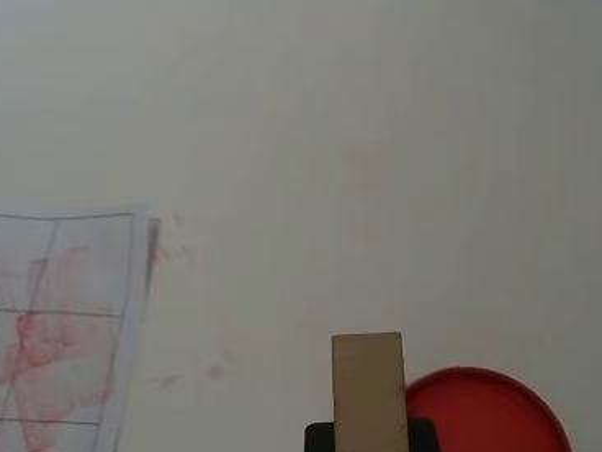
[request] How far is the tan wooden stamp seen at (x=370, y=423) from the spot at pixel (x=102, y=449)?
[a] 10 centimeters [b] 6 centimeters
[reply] [a]
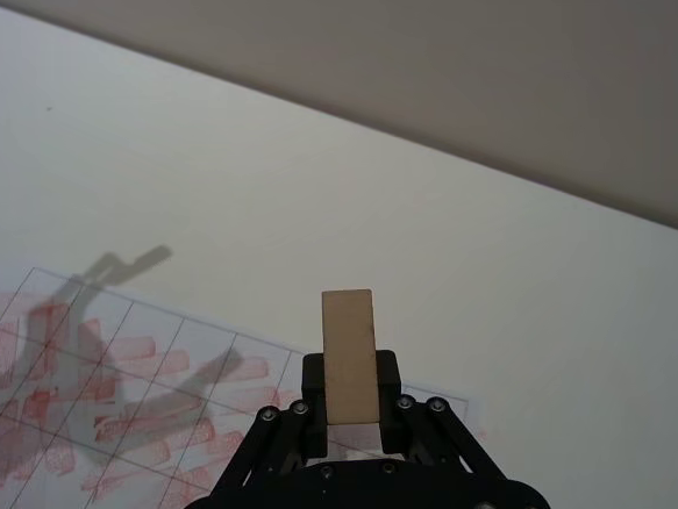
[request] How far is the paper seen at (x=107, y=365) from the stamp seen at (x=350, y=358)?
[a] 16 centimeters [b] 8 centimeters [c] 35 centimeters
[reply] [a]
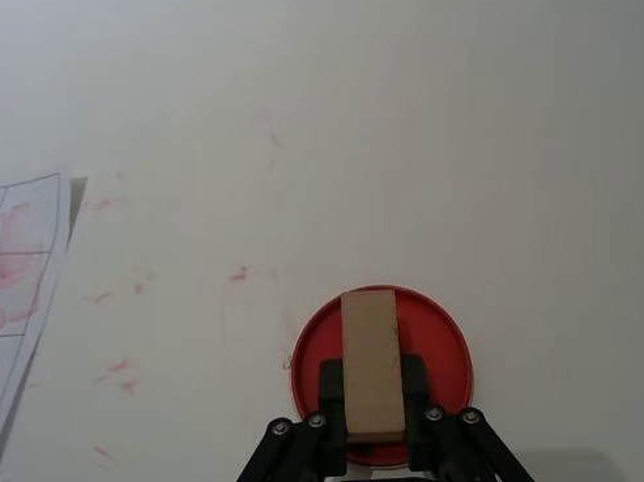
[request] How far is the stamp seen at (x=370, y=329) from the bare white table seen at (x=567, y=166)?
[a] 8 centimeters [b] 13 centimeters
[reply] [b]
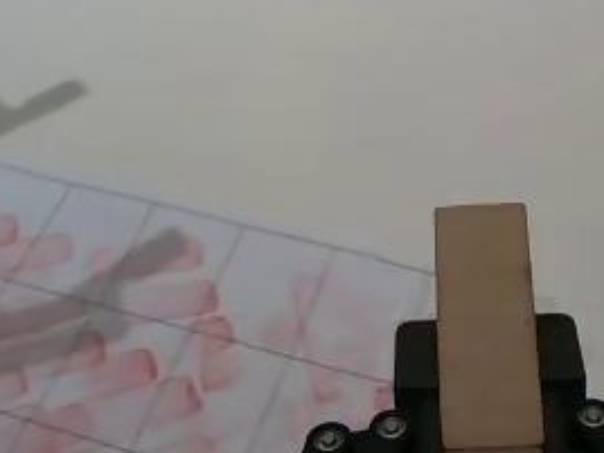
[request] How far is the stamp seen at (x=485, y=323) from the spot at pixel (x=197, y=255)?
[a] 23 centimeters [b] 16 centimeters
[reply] [b]
